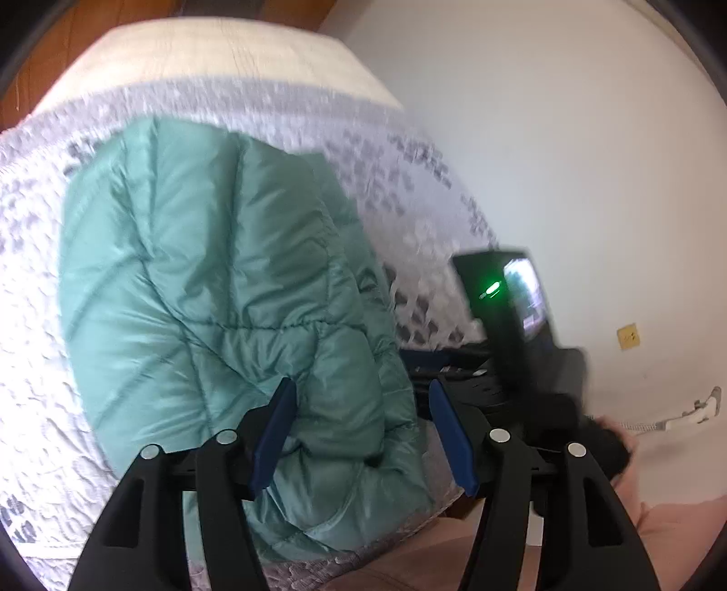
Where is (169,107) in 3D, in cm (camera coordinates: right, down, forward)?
(-31.8, -32.8, 28.3)

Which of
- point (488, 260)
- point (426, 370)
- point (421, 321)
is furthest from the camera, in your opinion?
point (421, 321)

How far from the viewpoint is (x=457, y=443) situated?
0.08m

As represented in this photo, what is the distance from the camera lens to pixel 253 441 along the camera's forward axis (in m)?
0.08

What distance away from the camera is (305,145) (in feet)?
1.35

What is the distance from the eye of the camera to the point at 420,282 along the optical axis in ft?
1.42

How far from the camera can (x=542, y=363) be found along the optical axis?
137 millimetres

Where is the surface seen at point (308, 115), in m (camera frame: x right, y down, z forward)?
(-0.108, -0.382, 0.455)

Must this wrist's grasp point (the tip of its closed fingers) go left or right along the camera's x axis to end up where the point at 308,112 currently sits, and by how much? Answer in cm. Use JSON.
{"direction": "left", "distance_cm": 11.1}

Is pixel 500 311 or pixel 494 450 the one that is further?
pixel 500 311

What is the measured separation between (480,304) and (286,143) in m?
0.41

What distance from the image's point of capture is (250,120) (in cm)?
36.8

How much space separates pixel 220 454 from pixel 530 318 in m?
0.16

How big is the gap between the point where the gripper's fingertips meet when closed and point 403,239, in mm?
362

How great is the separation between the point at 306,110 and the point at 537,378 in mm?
590

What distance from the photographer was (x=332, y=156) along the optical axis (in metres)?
0.44

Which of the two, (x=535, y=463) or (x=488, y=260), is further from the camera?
(x=488, y=260)

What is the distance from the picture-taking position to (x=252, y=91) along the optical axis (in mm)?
398

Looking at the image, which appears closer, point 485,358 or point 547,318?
point 547,318

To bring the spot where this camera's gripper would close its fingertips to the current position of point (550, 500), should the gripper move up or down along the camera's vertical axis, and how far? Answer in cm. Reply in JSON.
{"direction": "down", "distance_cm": 2.4}

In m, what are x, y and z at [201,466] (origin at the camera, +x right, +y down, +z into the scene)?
(-0.045, 0.044, 0.059)

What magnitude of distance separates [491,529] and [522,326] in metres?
0.11

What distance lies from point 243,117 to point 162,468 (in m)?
0.50

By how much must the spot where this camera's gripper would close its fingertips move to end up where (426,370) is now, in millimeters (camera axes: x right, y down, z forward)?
(46, 11, 64)

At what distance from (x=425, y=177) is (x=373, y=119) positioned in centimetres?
20.9

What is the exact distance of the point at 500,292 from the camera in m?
0.13

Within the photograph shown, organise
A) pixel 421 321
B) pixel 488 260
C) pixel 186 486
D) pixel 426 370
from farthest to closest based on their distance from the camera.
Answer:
pixel 421 321 > pixel 426 370 > pixel 488 260 > pixel 186 486
